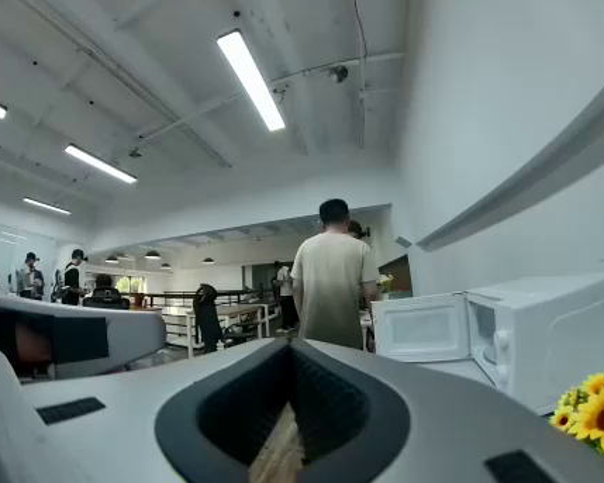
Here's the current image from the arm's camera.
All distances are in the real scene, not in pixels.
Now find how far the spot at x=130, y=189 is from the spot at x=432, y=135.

6.50 meters.

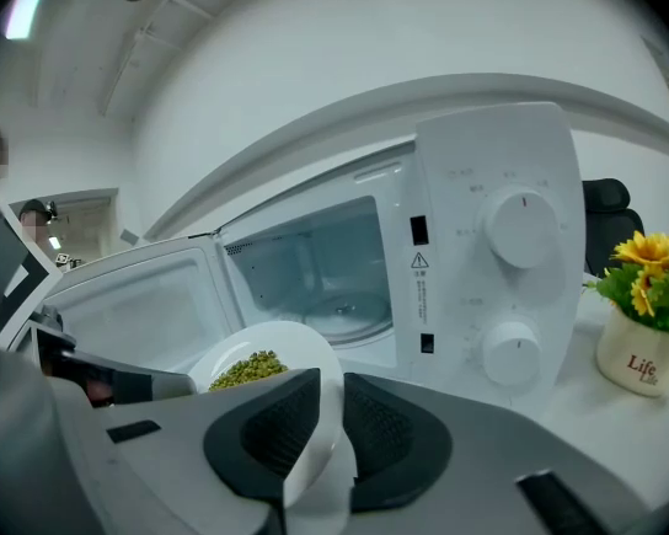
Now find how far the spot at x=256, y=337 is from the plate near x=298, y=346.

0.04 meters.

